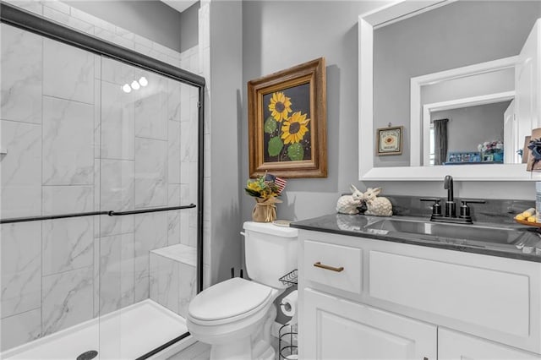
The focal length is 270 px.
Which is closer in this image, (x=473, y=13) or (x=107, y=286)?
(x=473, y=13)

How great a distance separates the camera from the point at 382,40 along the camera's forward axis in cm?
144

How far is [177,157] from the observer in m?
2.00

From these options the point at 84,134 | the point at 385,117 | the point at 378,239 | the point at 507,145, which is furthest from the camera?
the point at 84,134

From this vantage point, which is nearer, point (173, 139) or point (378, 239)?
point (378, 239)

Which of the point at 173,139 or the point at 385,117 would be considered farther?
the point at 173,139

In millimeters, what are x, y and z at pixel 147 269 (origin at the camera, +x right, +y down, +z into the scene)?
(-905, 656, 1983)

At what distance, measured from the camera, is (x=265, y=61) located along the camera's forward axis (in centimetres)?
194

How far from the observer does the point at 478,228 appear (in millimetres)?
1055

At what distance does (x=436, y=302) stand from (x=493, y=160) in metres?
0.74

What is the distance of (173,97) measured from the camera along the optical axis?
6.39ft

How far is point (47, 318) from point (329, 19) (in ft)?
8.11

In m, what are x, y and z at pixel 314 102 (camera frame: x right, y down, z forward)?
(0.27, -0.48, 1.66)

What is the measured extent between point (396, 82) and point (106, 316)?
2.21 metres

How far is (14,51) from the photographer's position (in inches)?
57.0

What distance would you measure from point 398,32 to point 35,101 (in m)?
2.08

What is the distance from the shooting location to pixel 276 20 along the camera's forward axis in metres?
1.87

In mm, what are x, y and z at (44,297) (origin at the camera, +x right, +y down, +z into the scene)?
(-1348, 698, 1606)

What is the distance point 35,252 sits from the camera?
158 cm

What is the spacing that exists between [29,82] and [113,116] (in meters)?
0.45

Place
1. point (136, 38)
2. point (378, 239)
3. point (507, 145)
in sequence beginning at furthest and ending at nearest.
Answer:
point (136, 38) → point (507, 145) → point (378, 239)

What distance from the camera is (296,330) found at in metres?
1.67

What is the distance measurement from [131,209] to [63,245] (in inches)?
16.9
